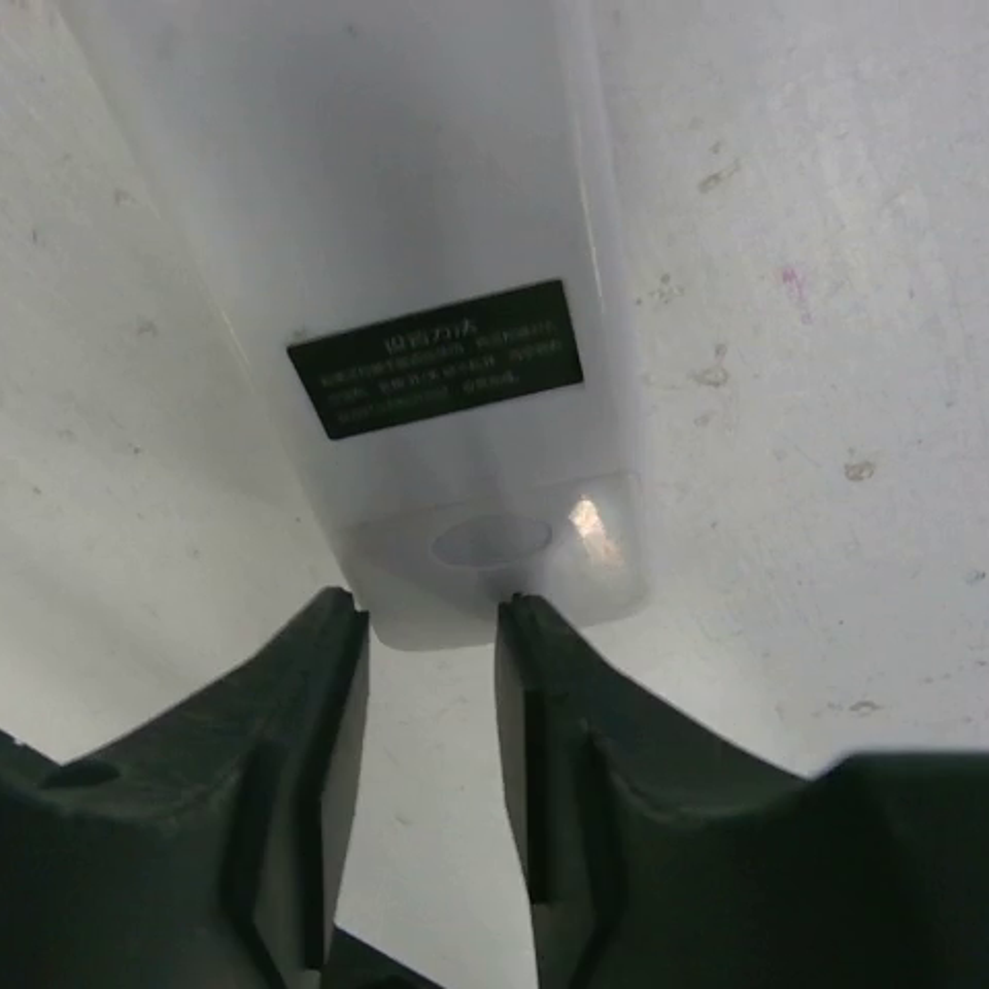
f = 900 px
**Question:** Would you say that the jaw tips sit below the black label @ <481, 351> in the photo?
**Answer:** yes

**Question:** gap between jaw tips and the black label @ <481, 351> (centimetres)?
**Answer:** 4.9

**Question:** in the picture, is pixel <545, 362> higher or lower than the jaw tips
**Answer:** higher

